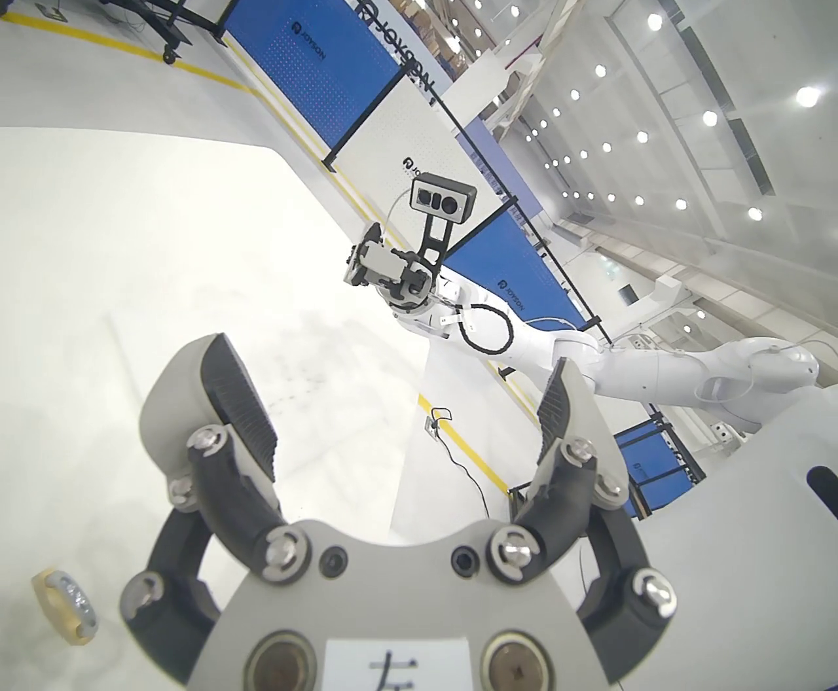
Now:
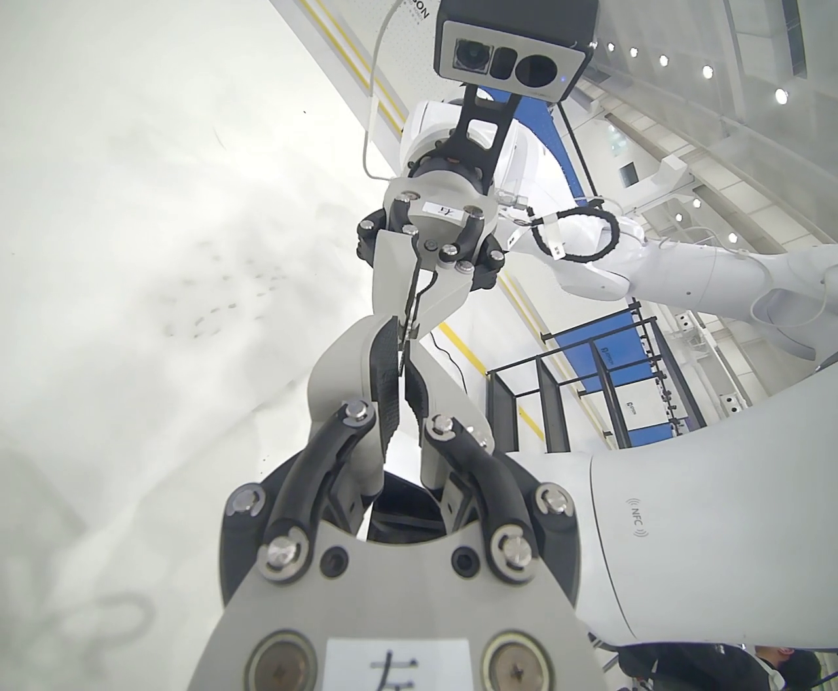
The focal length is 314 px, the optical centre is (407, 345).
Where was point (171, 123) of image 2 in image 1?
[265, 287]
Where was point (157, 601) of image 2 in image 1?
[222, 593]
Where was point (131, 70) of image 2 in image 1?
[245, 257]
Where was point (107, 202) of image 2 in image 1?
[229, 332]
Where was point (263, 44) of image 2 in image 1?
[319, 234]
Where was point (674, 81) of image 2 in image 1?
[652, 215]
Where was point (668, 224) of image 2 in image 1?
[678, 335]
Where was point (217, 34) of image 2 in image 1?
[292, 231]
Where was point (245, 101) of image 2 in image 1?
[308, 270]
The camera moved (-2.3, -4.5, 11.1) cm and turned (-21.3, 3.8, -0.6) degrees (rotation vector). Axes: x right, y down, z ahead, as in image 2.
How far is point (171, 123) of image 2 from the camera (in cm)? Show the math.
Match in image 1: (265, 287)
Lens distortion: too large to triangulate
Depth by eye ≈ 24.4 cm
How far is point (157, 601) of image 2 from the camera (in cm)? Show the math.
Match in image 1: (222, 593)
Lens distortion: too large to triangulate
Depth by eye ≈ 15.4 cm
